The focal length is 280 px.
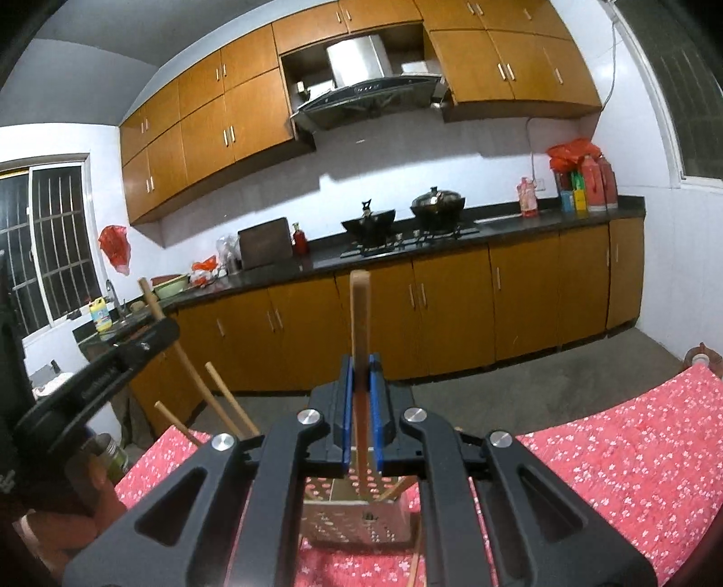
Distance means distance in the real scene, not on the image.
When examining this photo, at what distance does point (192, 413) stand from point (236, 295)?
0.909m

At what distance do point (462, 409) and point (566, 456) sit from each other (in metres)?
1.004

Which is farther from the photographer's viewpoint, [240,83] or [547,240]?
[240,83]

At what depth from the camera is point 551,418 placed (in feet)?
2.997

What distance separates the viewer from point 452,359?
4.560 ft

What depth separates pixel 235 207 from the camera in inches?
74.16

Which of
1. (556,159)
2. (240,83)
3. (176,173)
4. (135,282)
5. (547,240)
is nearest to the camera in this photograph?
(547,240)

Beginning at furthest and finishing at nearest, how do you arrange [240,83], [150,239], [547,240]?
[150,239] → [240,83] → [547,240]

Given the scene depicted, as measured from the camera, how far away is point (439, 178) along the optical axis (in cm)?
163.1

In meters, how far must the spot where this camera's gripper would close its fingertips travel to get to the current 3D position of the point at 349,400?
0.039

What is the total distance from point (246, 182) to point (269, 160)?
0.323 metres

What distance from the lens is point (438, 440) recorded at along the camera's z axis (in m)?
0.067

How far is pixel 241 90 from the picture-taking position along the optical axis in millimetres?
1253

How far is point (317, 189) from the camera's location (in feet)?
5.800

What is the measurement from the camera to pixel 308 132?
1551 mm

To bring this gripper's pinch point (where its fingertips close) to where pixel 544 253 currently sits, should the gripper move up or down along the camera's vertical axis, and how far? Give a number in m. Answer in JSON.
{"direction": "up", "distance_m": 0.241}

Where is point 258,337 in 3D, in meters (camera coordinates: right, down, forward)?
(-0.585, 0.244, 1.503)

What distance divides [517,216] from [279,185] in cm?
161.6

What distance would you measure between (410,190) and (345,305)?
2.892ft

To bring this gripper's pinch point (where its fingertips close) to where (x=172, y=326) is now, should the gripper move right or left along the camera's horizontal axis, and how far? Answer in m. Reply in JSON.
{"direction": "left", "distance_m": 0.134}

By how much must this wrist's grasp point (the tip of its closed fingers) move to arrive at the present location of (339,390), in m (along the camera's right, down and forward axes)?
(-0.009, -0.002, -0.035)

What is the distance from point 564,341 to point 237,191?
95.04 inches

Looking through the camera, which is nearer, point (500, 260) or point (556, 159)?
point (500, 260)

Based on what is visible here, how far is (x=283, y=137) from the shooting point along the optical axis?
133.6 centimetres

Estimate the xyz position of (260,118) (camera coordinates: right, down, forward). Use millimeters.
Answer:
(-587, -1025, 1310)

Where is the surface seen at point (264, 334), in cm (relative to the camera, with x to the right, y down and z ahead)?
(-54.3, 22.5, 149.0)

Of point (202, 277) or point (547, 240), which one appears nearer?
point (547, 240)
